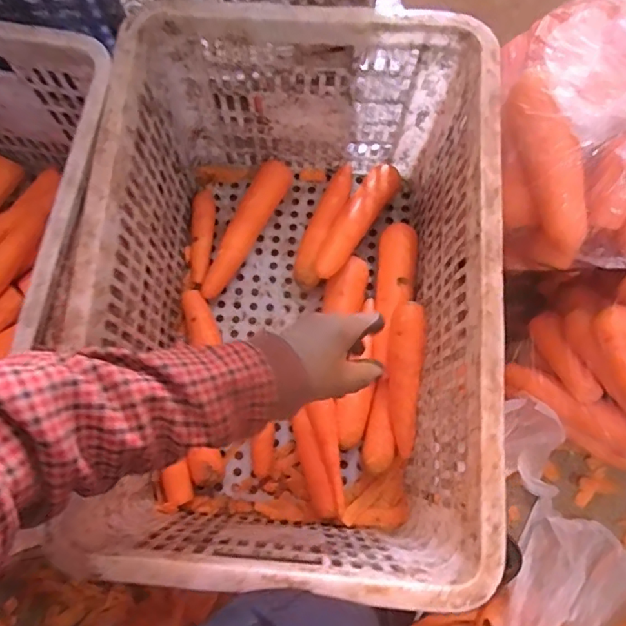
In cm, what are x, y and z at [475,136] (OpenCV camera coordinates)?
(14.9, -16.2, 48.9)

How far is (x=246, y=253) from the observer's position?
27.16 inches

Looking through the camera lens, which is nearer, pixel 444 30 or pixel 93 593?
pixel 444 30

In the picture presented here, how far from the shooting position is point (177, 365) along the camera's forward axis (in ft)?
1.16

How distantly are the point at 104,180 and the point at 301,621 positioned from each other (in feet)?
1.26

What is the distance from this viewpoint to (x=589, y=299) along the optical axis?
58.2cm

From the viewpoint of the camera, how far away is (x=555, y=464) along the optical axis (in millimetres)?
660

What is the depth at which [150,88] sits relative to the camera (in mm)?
533

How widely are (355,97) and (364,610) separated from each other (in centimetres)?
51.9

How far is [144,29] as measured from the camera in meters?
0.49

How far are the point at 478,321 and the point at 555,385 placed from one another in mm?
214

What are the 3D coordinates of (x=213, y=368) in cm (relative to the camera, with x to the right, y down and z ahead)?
(-7.2, 4.0, 36.5)

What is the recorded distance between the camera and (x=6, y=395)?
0.892ft

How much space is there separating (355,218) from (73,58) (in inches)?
14.01

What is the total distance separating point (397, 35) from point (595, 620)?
67.6 centimetres

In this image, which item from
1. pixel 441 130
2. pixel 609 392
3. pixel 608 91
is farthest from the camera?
pixel 441 130

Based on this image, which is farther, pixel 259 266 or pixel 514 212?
pixel 259 266

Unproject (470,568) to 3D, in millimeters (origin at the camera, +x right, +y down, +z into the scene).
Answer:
(122, 200, 394)

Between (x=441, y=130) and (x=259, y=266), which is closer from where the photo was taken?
(x=441, y=130)

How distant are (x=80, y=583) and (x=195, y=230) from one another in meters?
0.48

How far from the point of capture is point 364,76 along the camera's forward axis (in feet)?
1.88

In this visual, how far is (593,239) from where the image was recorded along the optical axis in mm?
498

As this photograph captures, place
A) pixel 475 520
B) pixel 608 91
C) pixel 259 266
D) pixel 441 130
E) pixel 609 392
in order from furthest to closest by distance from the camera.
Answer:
pixel 259 266
pixel 441 130
pixel 609 392
pixel 608 91
pixel 475 520
